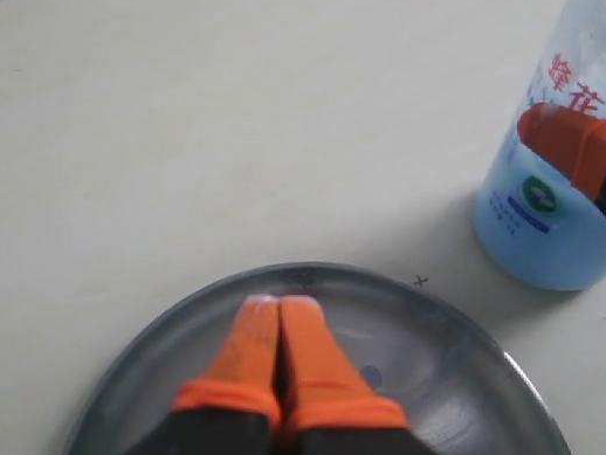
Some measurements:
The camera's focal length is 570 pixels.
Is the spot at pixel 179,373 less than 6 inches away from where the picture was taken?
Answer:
no
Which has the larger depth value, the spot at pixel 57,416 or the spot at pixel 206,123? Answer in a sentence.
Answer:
Measured from the camera, the farther of the spot at pixel 57,416 and the spot at pixel 206,123 is the spot at pixel 206,123.
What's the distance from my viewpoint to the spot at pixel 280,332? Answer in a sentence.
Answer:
The picture puts the spot at pixel 280,332 at a depth of 4.0 inches.
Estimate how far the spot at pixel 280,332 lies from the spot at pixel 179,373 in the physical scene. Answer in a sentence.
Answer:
Between the spot at pixel 179,373 and the spot at pixel 280,332, the distance is 9.7 inches.
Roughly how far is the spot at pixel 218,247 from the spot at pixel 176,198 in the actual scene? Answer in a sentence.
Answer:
The 3D distance between the spot at pixel 218,247 and the spot at pixel 176,198 comes to 1.9 inches.
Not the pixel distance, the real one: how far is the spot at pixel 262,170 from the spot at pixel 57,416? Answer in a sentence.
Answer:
The distance of the spot at pixel 262,170 from the spot at pixel 57,416 is about 7.6 inches.
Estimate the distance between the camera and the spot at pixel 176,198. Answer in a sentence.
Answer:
The z-distance from the camera to the spot at pixel 176,198 is 15.1 inches.
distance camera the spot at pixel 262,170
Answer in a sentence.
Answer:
From the lens, the spot at pixel 262,170 is about 15.5 inches away.
